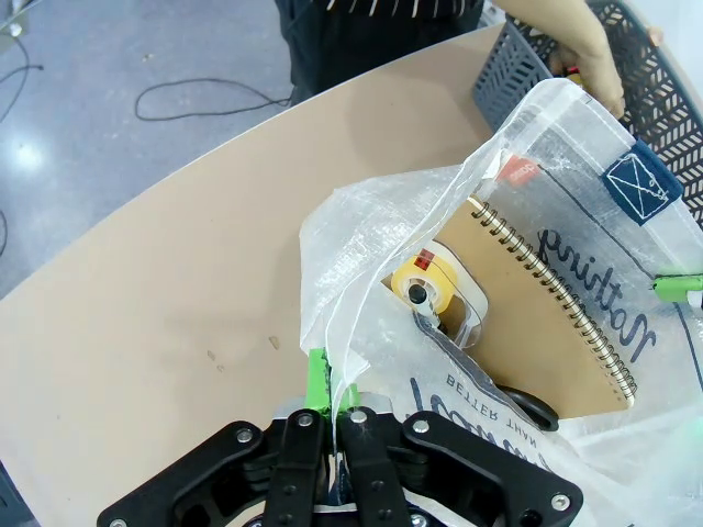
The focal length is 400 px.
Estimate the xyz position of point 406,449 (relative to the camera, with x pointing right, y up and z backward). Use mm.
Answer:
(15, -48, -97)

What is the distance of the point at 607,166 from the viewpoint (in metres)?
0.172

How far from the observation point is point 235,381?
340 millimetres

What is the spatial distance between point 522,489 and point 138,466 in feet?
1.221

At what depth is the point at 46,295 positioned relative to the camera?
0.327 m

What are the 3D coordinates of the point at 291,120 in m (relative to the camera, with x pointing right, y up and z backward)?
(-0.060, 0.150, -0.381)

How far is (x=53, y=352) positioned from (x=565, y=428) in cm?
49.2

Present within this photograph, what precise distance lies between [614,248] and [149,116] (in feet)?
4.960

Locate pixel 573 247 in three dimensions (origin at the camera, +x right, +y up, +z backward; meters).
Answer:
(0.143, 0.014, -0.228)

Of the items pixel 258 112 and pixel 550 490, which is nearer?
pixel 550 490

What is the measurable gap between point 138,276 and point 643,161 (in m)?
0.399

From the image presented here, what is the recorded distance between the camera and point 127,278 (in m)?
0.341

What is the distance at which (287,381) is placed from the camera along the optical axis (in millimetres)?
345

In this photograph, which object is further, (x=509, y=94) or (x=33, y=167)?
(x=33, y=167)

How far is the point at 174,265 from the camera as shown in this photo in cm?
34.9

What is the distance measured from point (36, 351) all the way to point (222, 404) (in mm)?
215

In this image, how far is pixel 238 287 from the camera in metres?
0.353

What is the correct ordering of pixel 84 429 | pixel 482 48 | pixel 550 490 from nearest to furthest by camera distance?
pixel 550 490 < pixel 84 429 < pixel 482 48

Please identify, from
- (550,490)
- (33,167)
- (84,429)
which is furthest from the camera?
(33,167)

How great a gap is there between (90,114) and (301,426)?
1.679m

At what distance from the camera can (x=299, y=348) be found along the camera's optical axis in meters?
0.351

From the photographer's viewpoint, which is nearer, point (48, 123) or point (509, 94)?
point (509, 94)

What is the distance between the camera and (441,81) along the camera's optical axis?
0.406 m
